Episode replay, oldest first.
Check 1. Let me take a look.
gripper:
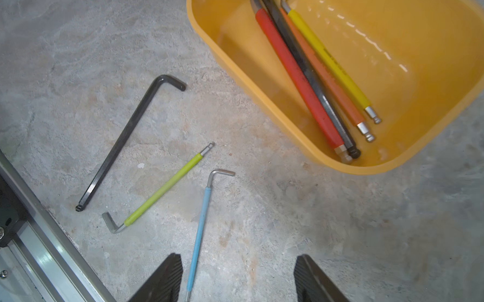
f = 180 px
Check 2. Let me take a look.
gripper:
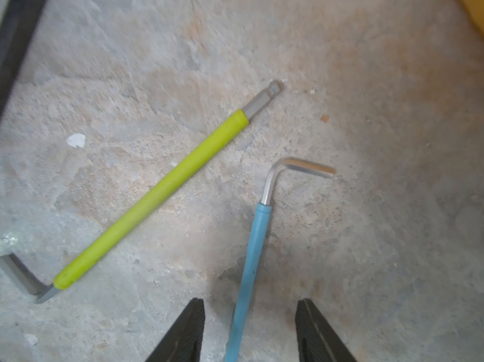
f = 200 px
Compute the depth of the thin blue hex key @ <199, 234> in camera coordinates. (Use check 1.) 209 mm
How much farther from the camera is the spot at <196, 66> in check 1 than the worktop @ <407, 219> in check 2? 157 mm
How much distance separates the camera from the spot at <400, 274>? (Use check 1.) 181 mm
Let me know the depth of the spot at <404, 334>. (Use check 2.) 99 mm
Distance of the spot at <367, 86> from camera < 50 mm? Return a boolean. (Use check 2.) False
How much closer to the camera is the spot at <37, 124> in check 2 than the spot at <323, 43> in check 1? 119 mm
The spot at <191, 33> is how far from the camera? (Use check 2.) 95 mm
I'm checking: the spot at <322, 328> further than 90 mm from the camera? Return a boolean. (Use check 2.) False
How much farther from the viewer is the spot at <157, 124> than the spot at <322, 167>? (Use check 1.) 39 mm
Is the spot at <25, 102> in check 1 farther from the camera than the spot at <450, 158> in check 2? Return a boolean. True
